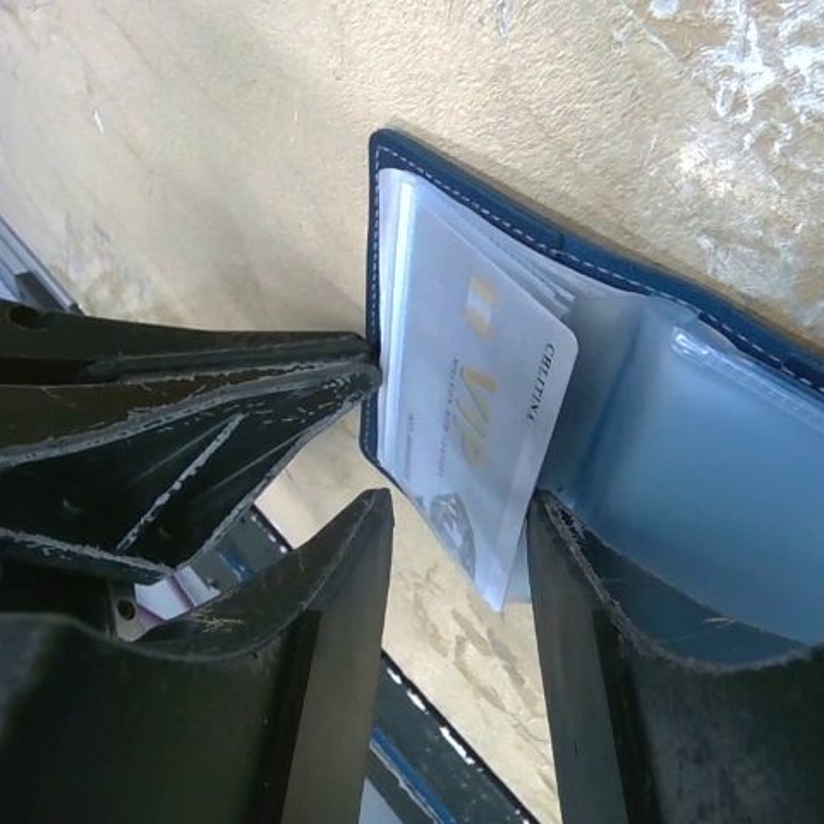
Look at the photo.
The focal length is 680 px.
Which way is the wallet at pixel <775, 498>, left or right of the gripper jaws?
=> right
